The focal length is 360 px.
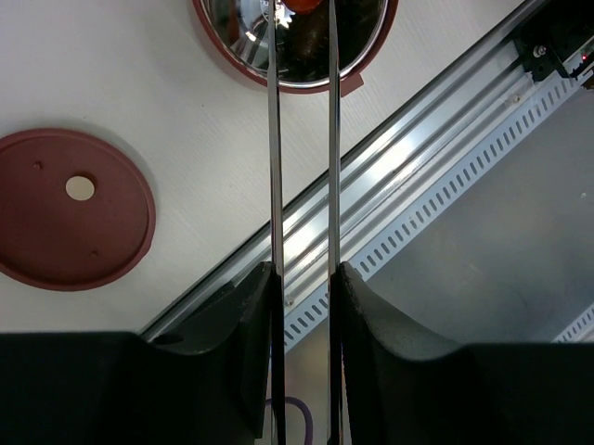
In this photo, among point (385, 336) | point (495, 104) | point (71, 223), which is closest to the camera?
point (385, 336)

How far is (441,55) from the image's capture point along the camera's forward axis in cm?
38.0

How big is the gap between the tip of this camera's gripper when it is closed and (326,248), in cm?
26.1

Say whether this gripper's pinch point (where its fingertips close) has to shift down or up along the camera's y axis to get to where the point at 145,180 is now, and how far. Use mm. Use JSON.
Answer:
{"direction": "up", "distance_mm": 57}

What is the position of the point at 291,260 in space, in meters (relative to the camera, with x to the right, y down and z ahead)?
(-0.011, 0.041, 0.399)

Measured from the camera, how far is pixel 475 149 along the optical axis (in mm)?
429

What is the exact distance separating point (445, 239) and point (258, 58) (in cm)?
31.1

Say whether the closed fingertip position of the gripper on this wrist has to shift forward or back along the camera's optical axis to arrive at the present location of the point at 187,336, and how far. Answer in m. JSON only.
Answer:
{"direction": "back", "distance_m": 0.076}

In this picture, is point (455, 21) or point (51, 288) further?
point (455, 21)

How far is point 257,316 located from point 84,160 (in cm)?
28.2

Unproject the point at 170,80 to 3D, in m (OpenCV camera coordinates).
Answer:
(-0.113, -0.123, 0.310)

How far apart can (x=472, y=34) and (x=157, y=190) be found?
0.363 metres

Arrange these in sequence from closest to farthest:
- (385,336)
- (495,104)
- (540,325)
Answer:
(385,336)
(495,104)
(540,325)

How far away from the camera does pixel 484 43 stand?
39.2 cm

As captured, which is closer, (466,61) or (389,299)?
(466,61)

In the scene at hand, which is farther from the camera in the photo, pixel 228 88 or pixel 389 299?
pixel 389 299

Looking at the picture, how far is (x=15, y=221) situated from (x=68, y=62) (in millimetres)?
140

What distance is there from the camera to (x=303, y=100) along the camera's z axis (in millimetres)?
351

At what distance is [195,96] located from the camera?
1.049 ft

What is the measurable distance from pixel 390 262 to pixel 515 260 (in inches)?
7.87

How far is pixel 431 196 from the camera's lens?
1.410 ft

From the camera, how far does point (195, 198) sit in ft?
1.139

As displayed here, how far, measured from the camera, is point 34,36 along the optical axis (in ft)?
0.897

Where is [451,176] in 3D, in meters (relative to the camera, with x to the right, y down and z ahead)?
(0.179, -0.056, 0.431)

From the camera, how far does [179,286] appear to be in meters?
0.369

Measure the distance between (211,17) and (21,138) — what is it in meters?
0.184

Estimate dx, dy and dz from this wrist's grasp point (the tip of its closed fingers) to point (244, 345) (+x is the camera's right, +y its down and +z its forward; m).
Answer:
(-0.012, 0.006, -0.076)
